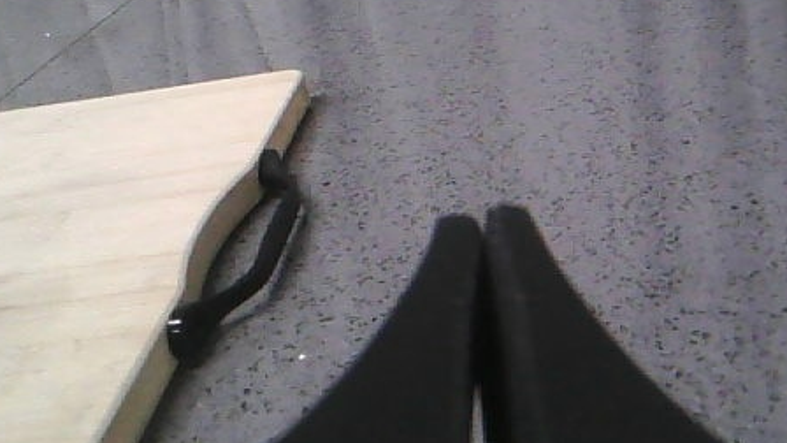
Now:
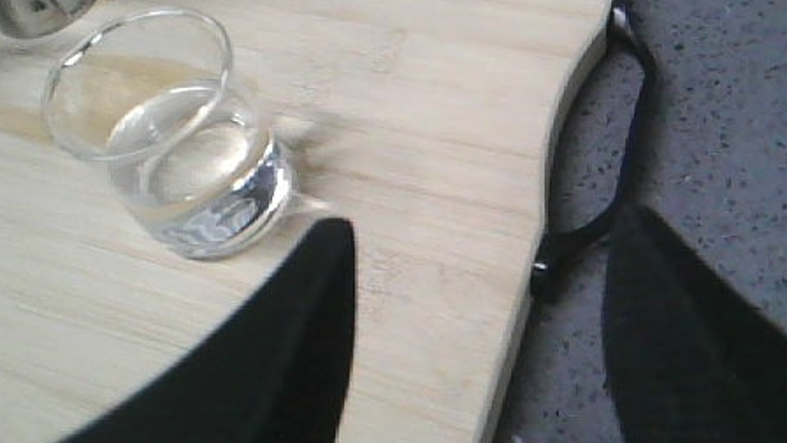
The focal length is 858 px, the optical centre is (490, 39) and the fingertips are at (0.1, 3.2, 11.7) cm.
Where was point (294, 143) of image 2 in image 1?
out of view
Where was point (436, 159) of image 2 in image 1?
[85, 278]
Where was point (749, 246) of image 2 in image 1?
[379, 280]
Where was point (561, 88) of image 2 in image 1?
[209, 209]
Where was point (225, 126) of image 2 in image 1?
out of view
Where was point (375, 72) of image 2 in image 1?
[34, 242]
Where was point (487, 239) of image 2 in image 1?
[125, 312]
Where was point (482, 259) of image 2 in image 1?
[118, 325]
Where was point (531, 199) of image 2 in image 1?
[172, 277]
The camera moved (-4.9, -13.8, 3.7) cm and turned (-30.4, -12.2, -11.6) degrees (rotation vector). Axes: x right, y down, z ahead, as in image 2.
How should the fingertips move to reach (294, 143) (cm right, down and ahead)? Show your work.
Match in image 1: out of view, so can't triangulate
Depth ~ 27.0 cm
Right of the camera = (x - centre x) * depth / focal length = (294 - 490) * 27.0 / 858 = -6.2 cm
Down from the camera = (y - centre y) * depth / focal length = (143 - 39) * 27.0 / 858 = 3.3 cm
From the fingertips = (right, down, depth) - fingertips = (-6.2, 3.3, 27.0) - (0.1, 3.2, 11.7) = (-6.3, 0.1, 15.3) cm
Would the fingertips close on that exact spot? no
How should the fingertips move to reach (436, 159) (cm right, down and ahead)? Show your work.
Match in image 1: (85, 278)
Lens distortion: small
With the camera's turn undone = (85, 278) rotated by (30.4, 12.2, 11.6) degrees = (297, -252)
Shift in y = -252 - 159 = -411 px
Pixels from centre = -252 - 39 = -291 px
Depth = (focal length * move down - pixels from centre * move ahead) / shift = (858 * (-13.8) - (-291) * 3.7) / (-411) = (-11840.4 - (-1076.7)) / (-411) = -10763.7 / (-411) = 26.2 cm
Right of the camera = (x - centre x) * depth / focal length = (436 - 490) * 26.2 / 858 = -1.6 cm
Down from the camera = (y - centre y) * depth / focal length = (159 - 39) * 26.2 / 858 = 3.7 cm
From the fingertips = (right, down, depth) - fingertips = (-1.6, 3.7, 26.2) - (0.1, 3.2, 11.7) = (-1.7, 0.5, 14.5) cm
Would the fingertips close on that exact spot? no
